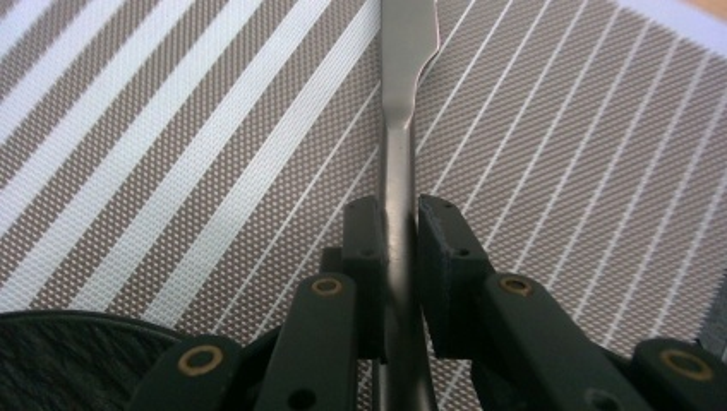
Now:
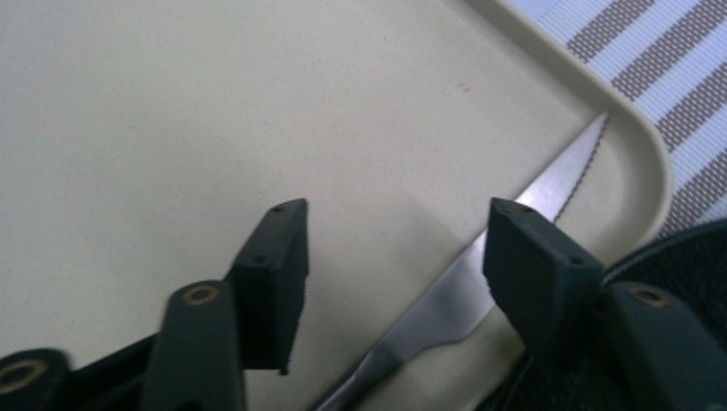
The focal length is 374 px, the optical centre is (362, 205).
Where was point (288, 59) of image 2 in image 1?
out of view
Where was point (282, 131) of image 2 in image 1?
out of view
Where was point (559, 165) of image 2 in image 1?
out of view
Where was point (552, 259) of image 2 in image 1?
on the gripper
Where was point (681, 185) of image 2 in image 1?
out of view
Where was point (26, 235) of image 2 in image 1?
out of view
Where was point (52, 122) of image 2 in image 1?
out of view
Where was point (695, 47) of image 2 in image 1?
out of view
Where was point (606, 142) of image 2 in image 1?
out of view
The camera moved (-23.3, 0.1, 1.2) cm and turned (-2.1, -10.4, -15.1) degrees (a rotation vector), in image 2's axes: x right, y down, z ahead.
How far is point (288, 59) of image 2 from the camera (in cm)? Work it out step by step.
In image 1: out of view, so can't triangulate
Depth ≈ 16.0 cm
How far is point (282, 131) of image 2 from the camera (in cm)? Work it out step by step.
In image 1: out of view, so can't triangulate
Depth ≈ 15.5 cm
